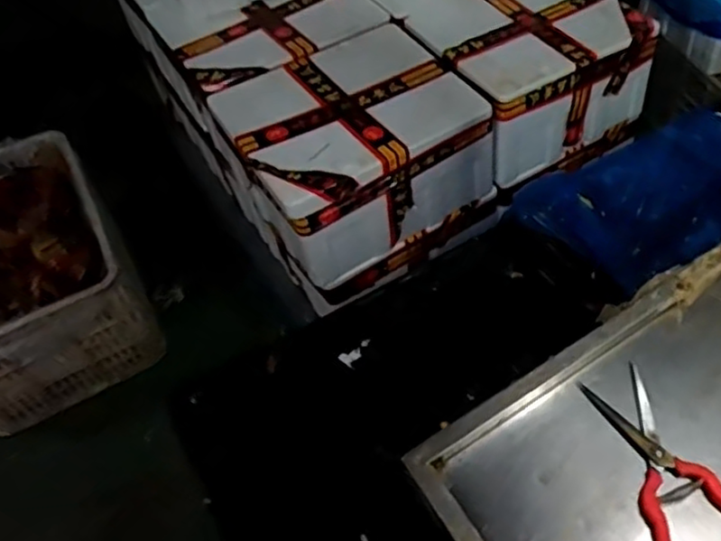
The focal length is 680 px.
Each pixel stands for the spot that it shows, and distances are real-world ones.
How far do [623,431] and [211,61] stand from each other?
1242mm

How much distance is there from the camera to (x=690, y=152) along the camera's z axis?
3.817 feet

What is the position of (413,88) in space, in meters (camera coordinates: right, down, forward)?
(0.113, -0.374, 1.373)

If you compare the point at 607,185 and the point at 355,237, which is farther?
the point at 355,237

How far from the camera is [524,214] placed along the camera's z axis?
119.0cm

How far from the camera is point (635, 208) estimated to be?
3.796 feet

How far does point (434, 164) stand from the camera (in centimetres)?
130.6

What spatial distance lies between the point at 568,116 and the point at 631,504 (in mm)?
1027

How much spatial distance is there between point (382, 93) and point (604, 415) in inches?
36.14

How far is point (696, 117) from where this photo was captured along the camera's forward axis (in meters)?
1.24

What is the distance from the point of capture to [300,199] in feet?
4.03

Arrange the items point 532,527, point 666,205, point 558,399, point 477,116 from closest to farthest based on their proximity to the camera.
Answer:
point 532,527 < point 558,399 < point 666,205 < point 477,116

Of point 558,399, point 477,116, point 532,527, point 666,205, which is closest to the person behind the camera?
point 532,527

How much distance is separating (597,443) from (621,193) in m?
0.69

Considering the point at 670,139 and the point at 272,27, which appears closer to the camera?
the point at 670,139

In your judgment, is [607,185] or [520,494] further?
[607,185]

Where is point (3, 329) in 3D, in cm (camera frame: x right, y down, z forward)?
(-71.3, 11.7, 152.7)

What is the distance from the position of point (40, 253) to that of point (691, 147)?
147.5 cm

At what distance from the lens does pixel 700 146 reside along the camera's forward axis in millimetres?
1161

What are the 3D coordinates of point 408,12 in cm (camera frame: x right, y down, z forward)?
(11.4, -59.2, 153.0)

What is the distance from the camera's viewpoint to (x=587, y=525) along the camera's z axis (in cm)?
57.6

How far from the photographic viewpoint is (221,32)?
1616 mm

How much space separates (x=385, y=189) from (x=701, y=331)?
27.97 inches
